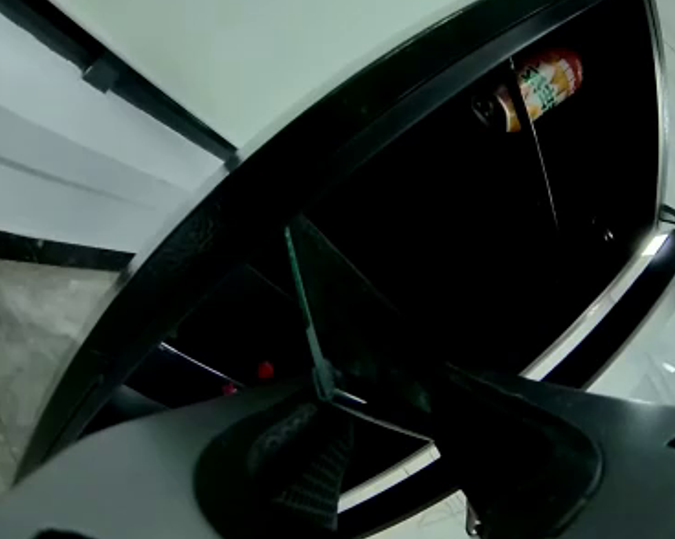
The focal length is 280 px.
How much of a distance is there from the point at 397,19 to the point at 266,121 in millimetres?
563

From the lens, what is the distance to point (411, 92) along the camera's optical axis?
10.3cm

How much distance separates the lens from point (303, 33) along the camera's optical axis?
0.619 m

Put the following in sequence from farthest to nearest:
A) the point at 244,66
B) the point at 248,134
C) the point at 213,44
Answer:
the point at 248,134, the point at 244,66, the point at 213,44

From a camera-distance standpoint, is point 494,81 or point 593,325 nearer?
point 494,81

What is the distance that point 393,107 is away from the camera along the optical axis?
0.105 meters

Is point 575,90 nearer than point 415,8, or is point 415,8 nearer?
point 575,90

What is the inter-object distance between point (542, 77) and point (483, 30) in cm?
14.5

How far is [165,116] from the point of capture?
2.353ft

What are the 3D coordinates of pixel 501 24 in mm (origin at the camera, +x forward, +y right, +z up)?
(88, 76, 120)

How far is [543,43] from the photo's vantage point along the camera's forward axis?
6.31 inches

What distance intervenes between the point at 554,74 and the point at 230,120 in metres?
0.866

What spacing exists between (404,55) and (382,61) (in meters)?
0.011

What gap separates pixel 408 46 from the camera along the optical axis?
0.307ft

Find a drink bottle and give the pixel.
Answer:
[538, 92]

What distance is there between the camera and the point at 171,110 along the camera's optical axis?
701 mm

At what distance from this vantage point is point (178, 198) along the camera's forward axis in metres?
0.705

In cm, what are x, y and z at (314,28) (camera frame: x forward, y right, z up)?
(61.5, -9.5, 66.9)
